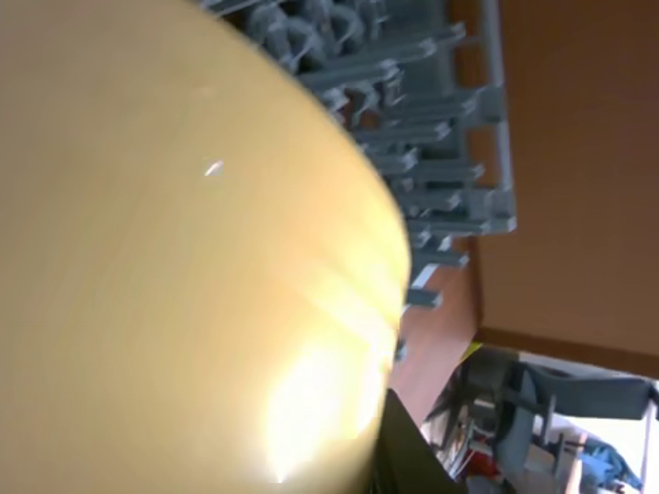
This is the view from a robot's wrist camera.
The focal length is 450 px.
Q: what's the real distance the surface at x=261, y=19 to the surface at x=453, y=438
No need to be exact. Reply in plain English.
A: About 289 cm, straight-line.
Q: The surface at x=386, y=88 is it farther from camera than the surface at x=397, y=423? Return a boolean.
A: True
Q: How far back from the lens is the surface at x=411, y=56? No need to be exact. Reply in plain English.
A: Roughly 28 cm.
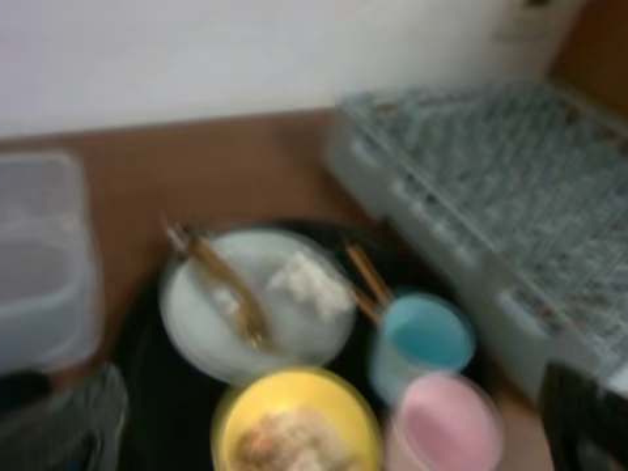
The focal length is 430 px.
Q: what's the real distance the surface at x=558, y=285 to the surface at x=556, y=93
No need to be exact. Reply in plain English.
A: About 46 cm, straight-line.
Q: The surface at x=556, y=93 is it farther from camera than the surface at x=558, y=285? Return a boolean.
A: True
Q: How far back from the lens is the surface at x=104, y=314? No need to be exact. Reply in plain English.
A: Roughly 43 cm.
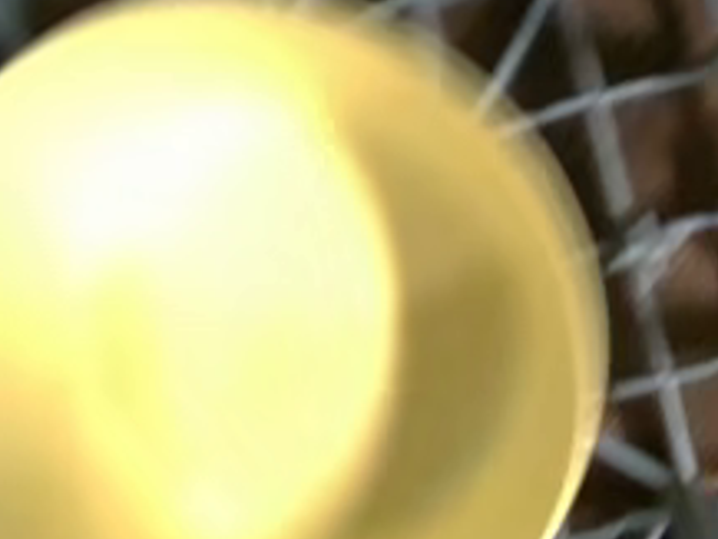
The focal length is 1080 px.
Q: what's the real distance the surface at x=461, y=1 to the surface at x=643, y=464
No need to be exact. Reply in plain English.
A: About 13 cm, straight-line.
Q: How far back from the lens is the surface at x=461, y=1? No need to be exact. Reply in plain English.
A: Roughly 29 cm.
